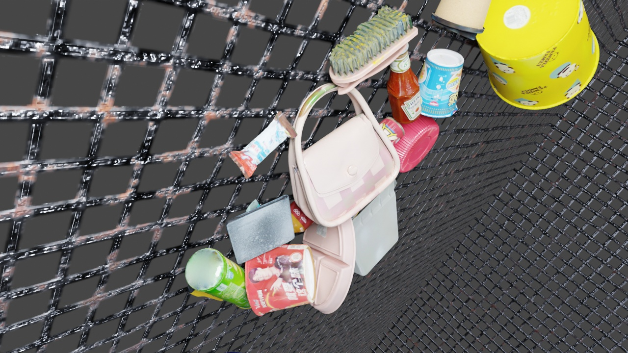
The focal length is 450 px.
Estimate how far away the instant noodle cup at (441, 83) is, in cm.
89.3
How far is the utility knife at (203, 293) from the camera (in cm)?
86.4
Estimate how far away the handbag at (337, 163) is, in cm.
75.2
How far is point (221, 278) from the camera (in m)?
0.78
